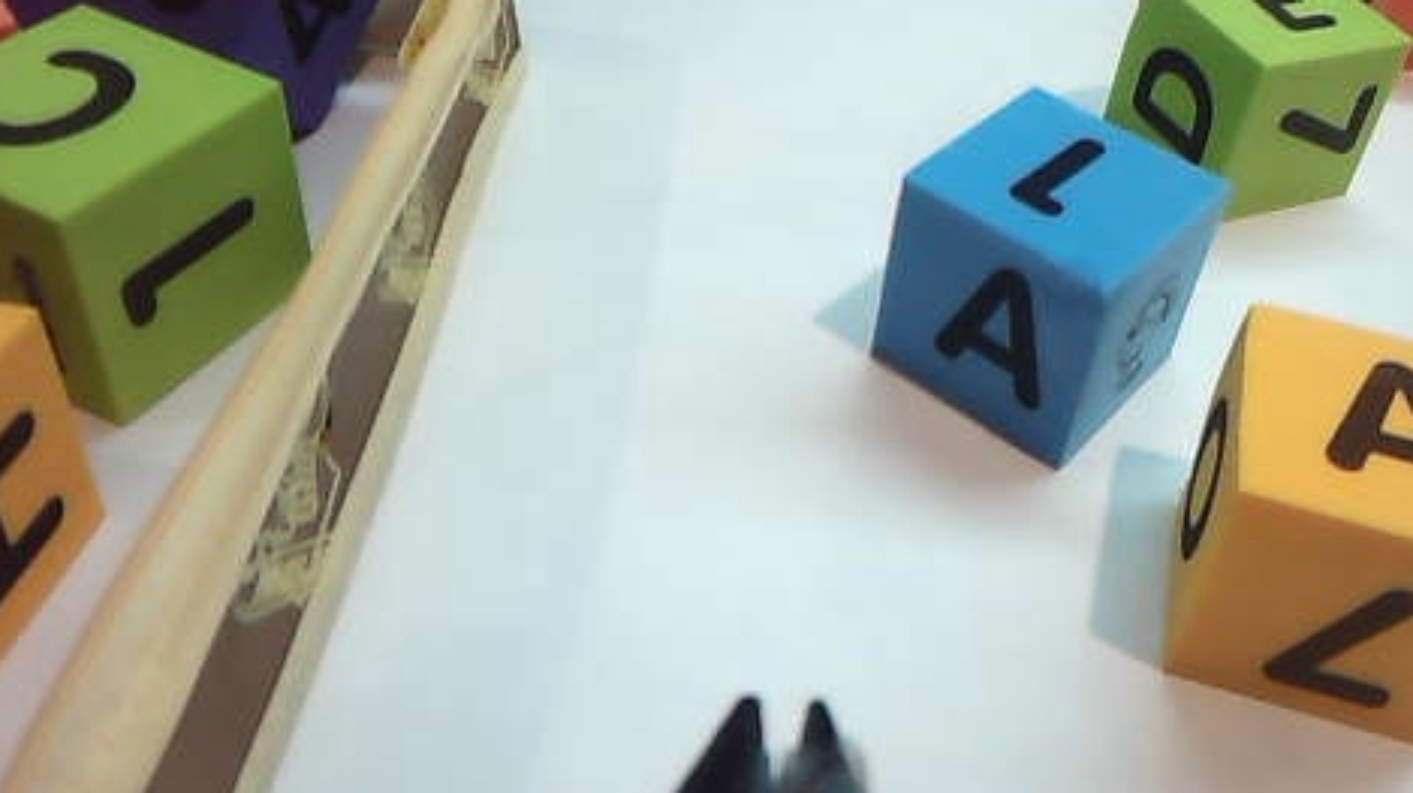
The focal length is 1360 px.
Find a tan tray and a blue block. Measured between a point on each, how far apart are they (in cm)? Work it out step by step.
Tan tray: pixel (375, 233), depth ~ 24.3 cm
Blue block: pixel (1043, 272), depth ~ 26.2 cm
Gap across the image ~ 12.1 cm
Depth gap = 26.2 - 24.3 = 1.9 cm
Distance = sqrt(gap across the image**2 + depth gap**2) = sqrt(12.1**2 + 1.9**2) = 12.2 cm
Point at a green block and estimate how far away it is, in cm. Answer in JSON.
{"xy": [1257, 76], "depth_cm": 33.3}
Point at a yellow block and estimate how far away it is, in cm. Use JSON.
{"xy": [1354, 517], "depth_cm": 21.8}
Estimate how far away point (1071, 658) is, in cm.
24.9
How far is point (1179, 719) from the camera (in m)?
0.242
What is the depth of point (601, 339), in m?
0.296
